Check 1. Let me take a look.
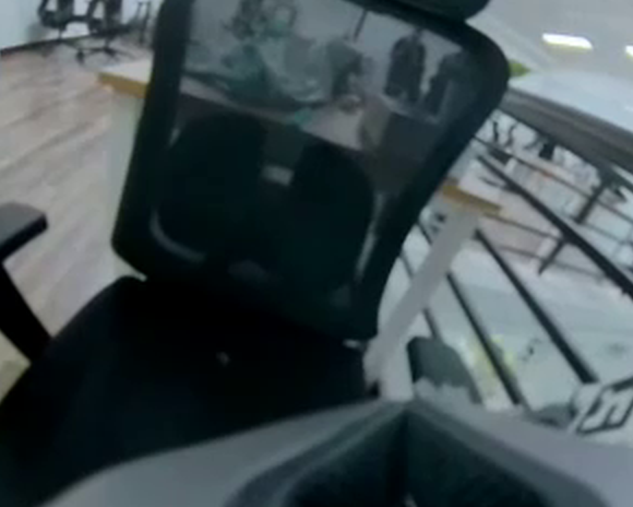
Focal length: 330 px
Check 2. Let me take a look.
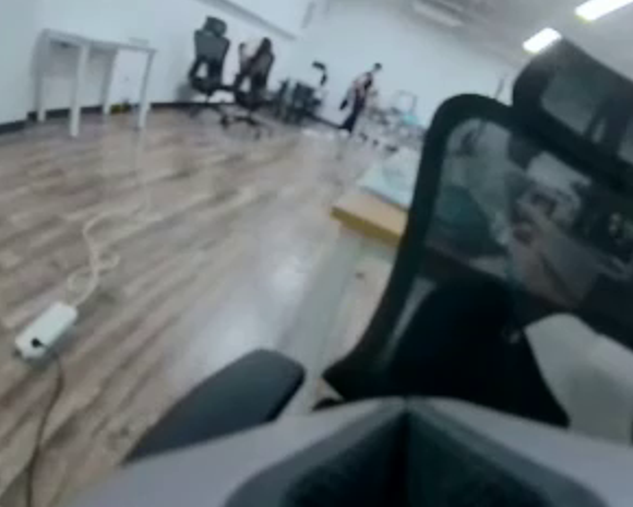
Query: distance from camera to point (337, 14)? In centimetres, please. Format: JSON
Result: {"value_cm": 524.1}
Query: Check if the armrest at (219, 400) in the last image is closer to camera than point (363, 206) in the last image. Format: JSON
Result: {"value": true}
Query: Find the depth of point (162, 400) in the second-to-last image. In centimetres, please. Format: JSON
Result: {"value_cm": 42.5}
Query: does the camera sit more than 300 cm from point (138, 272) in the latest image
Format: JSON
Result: {"value": false}
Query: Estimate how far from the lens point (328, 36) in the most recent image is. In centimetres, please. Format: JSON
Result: {"value_cm": 541.5}
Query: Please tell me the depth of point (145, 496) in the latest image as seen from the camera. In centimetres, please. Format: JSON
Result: {"value_cm": 5.4}
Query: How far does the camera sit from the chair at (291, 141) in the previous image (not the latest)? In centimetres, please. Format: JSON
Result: {"value_cm": 45.0}
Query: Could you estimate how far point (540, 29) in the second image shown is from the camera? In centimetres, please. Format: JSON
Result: {"value_cm": 366.2}
